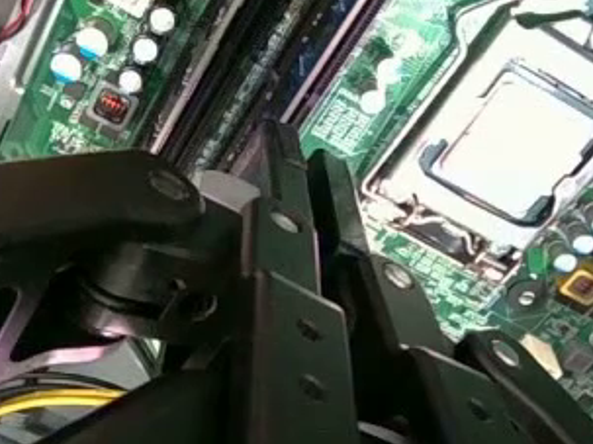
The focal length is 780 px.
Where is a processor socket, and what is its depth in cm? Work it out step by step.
Position in the image: (531, 114)
Opposite edges: (418, 236), (585, 49)
Apparent span = sqrt((585 - 418)**2 + (236 - 49)**2) = 251 px
Actual span ~ 6.5 cm
Depth = focal length * actual span / apparent span = 780 * 6.5 / 251 = 20.2 cm
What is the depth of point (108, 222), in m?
0.10
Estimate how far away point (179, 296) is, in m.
0.11
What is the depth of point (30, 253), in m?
0.09
